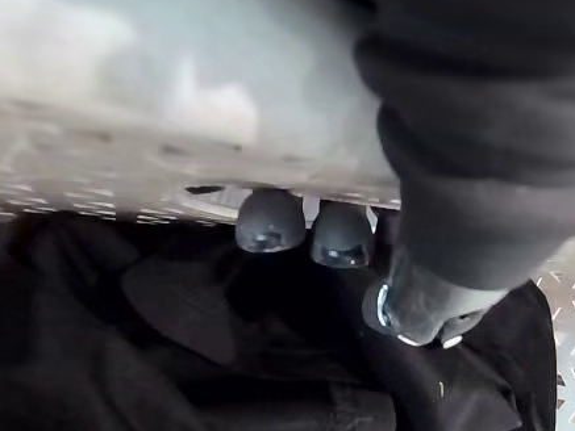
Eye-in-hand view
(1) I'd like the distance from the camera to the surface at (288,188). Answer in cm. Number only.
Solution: 10.0
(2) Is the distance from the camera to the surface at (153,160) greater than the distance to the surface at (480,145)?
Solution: yes
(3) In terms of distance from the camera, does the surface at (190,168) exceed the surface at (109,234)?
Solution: no
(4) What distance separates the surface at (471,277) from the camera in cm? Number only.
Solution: 6.9
